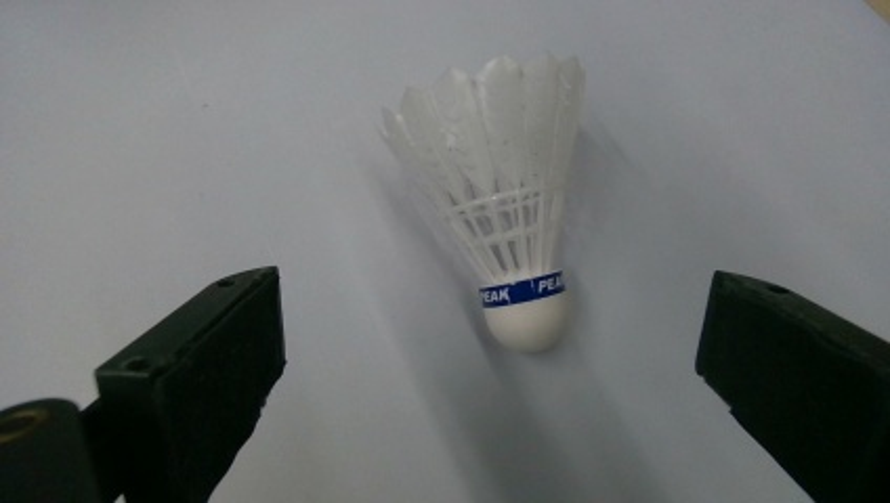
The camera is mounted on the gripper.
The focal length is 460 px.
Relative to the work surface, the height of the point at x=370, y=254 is 0.0 centimetres.
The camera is 15.4 centimetres above the work surface.
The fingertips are 4.4 centimetres off the work surface.
